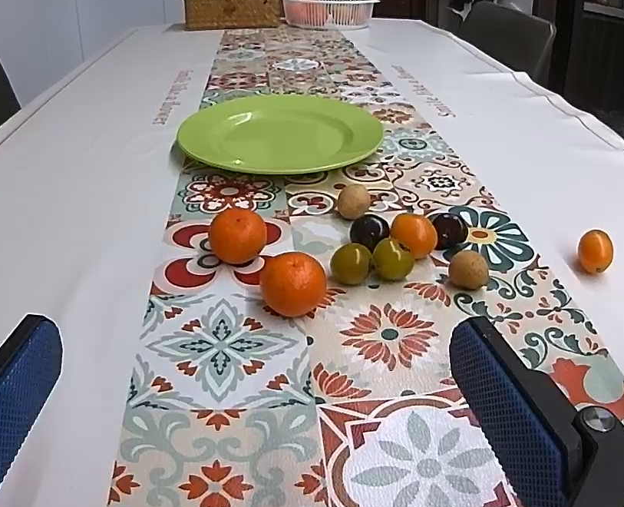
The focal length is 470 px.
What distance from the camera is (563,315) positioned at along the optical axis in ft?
0.951

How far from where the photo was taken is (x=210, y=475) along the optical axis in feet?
0.660

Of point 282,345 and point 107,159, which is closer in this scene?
point 282,345

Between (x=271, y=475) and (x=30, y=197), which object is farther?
(x=30, y=197)

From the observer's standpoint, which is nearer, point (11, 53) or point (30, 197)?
point (30, 197)

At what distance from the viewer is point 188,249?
344 mm

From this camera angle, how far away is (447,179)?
17.47 inches

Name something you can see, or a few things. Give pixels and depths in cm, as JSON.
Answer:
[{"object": "patterned table runner", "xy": [246, 432], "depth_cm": 22.4}, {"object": "white basket", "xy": [331, 9], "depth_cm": 108.9}, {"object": "wicker box", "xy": [231, 9], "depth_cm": 109.3}, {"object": "green plate", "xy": [281, 132], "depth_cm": 52.0}]

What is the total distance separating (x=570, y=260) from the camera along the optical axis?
1.117 feet

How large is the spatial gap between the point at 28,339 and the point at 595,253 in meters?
0.358

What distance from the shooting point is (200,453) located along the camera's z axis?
0.692 feet

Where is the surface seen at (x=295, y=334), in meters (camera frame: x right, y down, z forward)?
(-0.009, 0.048, 0.280)

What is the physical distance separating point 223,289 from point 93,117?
417 millimetres

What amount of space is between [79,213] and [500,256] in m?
0.353

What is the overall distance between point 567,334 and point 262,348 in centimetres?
19.5

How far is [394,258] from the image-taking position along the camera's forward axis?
310mm

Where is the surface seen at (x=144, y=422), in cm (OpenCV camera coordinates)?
(-8.3, 9.0, 22.2)

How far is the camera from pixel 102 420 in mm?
219
